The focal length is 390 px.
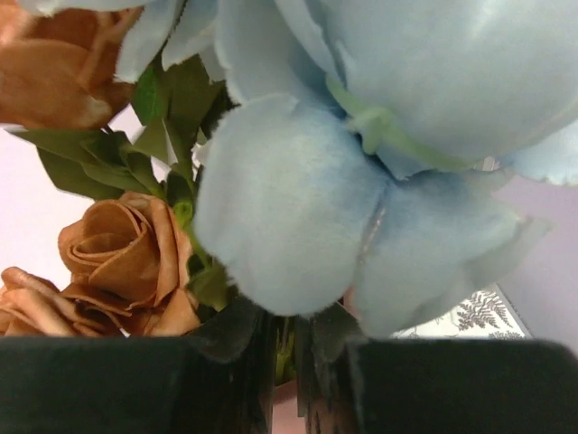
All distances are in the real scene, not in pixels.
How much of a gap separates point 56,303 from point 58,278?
0.409 meters

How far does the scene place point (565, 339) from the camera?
0.371 metres

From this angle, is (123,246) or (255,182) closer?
(255,182)

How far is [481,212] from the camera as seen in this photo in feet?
0.226

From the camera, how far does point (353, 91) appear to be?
6.6 centimetres

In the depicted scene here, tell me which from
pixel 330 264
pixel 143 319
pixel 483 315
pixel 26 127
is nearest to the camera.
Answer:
pixel 330 264

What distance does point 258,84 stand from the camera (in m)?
0.069

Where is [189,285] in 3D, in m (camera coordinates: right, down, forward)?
(-0.029, 0.020, 0.113)

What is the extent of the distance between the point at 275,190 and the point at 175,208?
6.2 cm

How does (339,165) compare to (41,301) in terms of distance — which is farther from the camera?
(41,301)

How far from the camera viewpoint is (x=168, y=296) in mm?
117

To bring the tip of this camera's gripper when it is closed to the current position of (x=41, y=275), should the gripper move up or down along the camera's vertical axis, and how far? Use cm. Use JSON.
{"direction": "down", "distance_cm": 4.8}

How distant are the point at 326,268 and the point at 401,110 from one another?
0.093 feet

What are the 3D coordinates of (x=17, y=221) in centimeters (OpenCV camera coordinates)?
(-27.7, 0.4, 39.3)

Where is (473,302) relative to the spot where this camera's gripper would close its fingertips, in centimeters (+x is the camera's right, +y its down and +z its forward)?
(20.8, 7.5, 28.5)

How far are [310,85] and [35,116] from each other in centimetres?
7.0

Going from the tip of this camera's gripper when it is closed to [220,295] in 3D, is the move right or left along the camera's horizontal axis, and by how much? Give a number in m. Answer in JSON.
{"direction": "left", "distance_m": 0.019}

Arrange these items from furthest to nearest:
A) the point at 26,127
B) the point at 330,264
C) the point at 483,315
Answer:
1. the point at 483,315
2. the point at 26,127
3. the point at 330,264

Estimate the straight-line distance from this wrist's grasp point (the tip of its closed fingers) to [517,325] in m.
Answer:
0.369

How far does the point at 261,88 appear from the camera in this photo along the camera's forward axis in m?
0.069

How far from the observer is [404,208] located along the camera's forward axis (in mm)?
69

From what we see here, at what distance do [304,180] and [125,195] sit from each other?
0.076 meters

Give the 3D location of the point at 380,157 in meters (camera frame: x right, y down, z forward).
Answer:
(0.016, -0.010, 0.069)

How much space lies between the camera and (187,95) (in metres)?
0.109

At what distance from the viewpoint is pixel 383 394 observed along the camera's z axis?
31 mm

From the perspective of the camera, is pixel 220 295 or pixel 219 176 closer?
pixel 219 176
